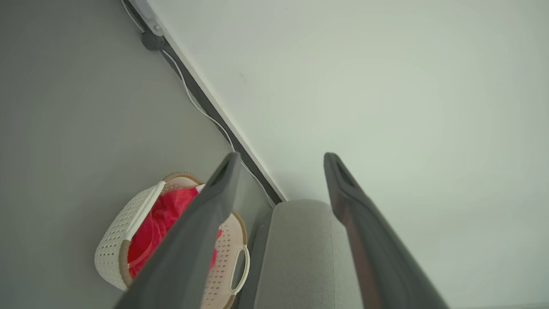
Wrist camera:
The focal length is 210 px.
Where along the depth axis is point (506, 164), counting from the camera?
roughly 25.0 inches
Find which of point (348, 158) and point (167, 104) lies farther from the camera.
point (348, 158)
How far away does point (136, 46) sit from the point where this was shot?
roughly 21.1 inches
